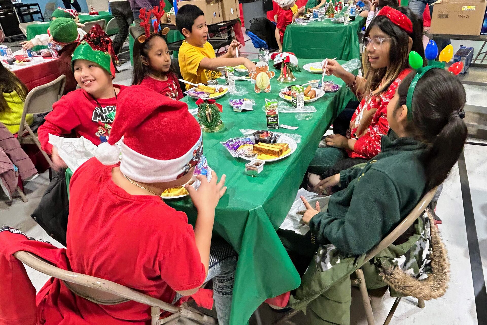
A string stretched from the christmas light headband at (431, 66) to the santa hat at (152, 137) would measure 2.9 ft.
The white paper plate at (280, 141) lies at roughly 5.7 ft from the camera.
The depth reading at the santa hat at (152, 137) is 3.9 ft.
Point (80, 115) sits 6.5 ft from the camera.
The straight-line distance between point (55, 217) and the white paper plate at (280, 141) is 3.1 ft.
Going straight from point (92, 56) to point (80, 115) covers 0.8 ft.
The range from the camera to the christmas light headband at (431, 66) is 4.7 ft.
